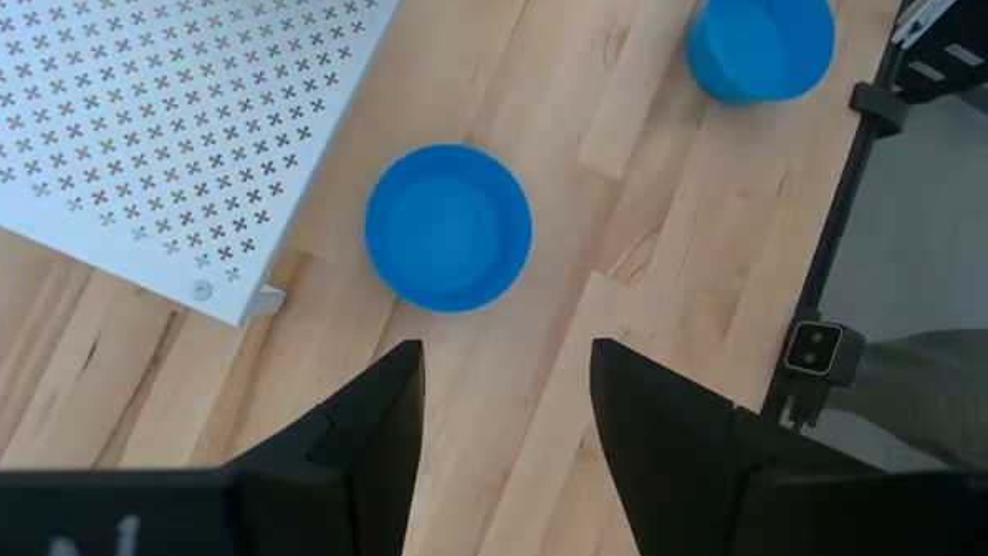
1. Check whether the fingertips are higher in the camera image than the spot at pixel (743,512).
yes
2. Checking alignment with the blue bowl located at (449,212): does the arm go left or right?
left
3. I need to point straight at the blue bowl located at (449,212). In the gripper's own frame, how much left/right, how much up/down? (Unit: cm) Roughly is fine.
left 2 cm; down 4 cm
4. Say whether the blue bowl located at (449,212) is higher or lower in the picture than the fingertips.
higher
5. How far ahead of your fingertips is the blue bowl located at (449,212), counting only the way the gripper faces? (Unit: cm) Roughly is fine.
32 cm
